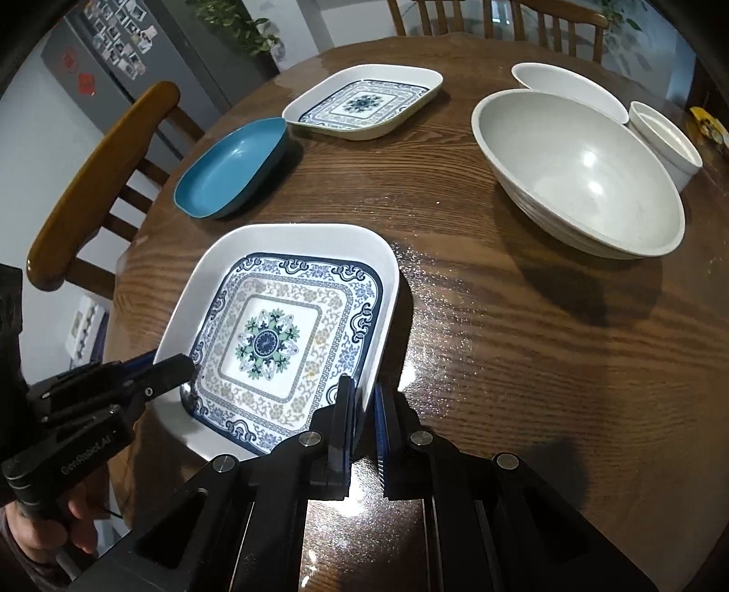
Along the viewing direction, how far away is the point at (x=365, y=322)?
about 14.5 centimeters
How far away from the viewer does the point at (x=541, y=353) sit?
about 12.3 centimeters
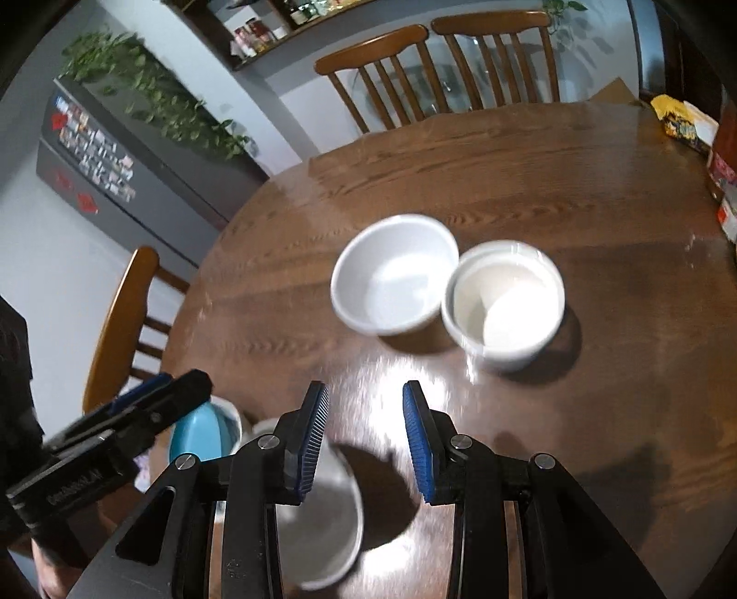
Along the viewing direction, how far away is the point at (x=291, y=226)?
about 42.2 centimeters
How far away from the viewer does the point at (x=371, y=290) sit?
about 27.7 centimeters
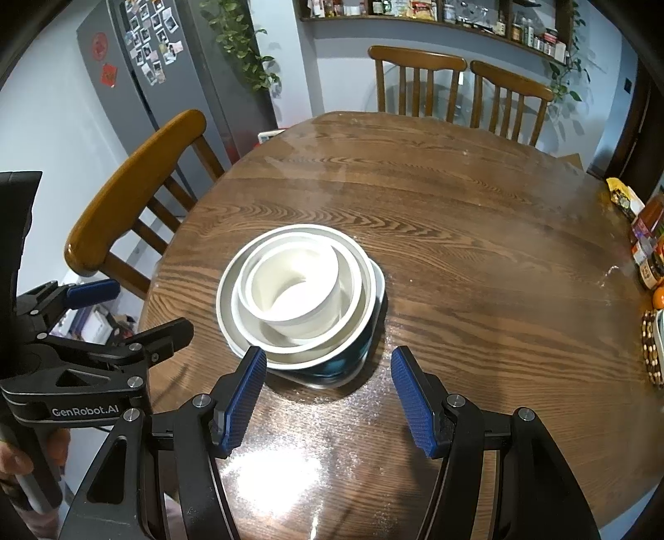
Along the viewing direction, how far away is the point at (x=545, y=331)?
about 22.5 centimeters
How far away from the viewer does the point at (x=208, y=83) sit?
about 73.7 centimeters
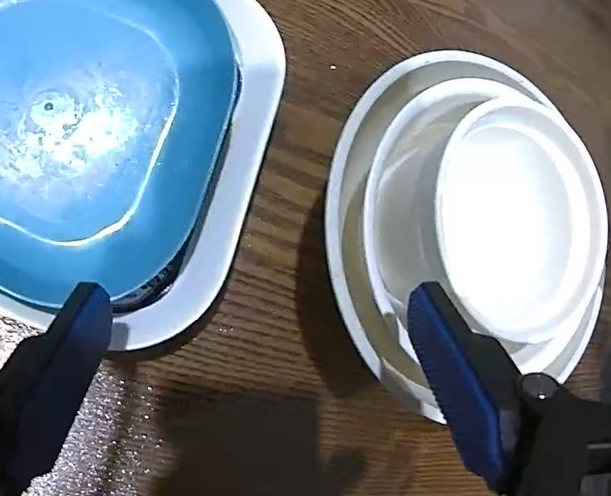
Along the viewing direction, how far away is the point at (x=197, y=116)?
about 15.7 centimeters
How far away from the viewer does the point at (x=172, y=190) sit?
about 15.5 centimeters
